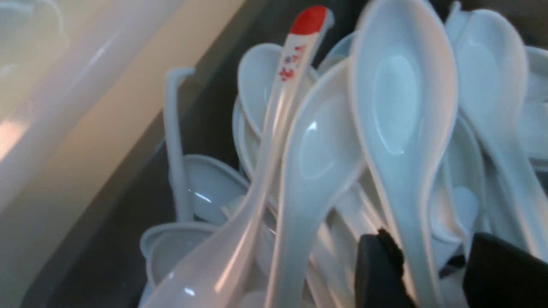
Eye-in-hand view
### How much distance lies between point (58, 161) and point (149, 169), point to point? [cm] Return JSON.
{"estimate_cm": 4.3}

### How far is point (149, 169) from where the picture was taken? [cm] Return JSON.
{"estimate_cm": 21.3}

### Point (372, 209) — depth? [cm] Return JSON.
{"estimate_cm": 16.9}

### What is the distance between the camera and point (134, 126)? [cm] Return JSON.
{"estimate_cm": 21.9}

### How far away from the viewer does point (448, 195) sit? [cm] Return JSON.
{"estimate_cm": 16.7}

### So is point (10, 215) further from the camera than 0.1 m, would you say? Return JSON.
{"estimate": true}

